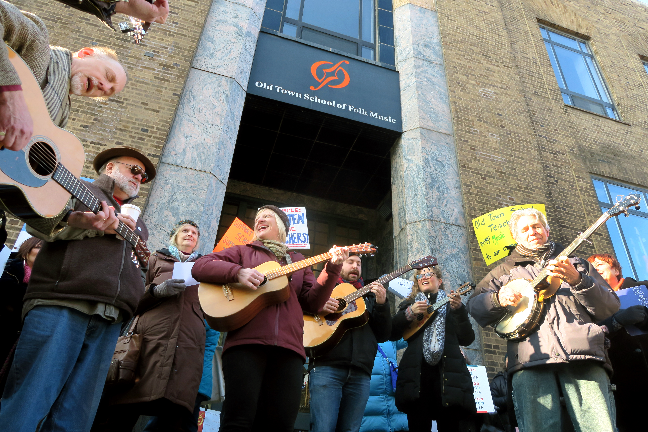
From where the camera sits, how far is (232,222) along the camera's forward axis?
28.6ft

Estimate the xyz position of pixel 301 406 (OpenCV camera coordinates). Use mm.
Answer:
(-360, 3059, 7008)

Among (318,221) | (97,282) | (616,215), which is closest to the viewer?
(97,282)

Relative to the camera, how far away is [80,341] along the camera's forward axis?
2.49 metres

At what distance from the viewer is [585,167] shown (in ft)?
29.0

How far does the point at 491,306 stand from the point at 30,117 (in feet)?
9.98

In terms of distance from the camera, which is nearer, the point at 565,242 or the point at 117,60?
the point at 117,60

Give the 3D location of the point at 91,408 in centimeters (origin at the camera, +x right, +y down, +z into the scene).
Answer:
(-134, 110, 251)

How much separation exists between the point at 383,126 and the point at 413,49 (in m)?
2.10

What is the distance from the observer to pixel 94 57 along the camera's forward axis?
2621 mm

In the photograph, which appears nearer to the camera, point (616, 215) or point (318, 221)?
point (616, 215)

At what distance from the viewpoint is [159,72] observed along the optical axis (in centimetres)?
722

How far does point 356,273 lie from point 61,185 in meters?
2.83

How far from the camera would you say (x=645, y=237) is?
880 centimetres

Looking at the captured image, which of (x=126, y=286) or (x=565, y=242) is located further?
(x=565, y=242)

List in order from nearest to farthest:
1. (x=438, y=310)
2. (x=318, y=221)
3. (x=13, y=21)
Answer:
(x=13, y=21) < (x=438, y=310) < (x=318, y=221)

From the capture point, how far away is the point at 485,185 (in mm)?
7871

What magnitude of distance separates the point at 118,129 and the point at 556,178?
7.82 meters

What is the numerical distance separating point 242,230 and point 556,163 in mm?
6392

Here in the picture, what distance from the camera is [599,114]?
387 inches

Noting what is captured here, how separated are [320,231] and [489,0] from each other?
23.0ft

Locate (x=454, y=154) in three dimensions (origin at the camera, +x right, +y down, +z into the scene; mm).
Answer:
(2419, -1140, 8078)

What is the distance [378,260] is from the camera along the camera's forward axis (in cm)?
1019
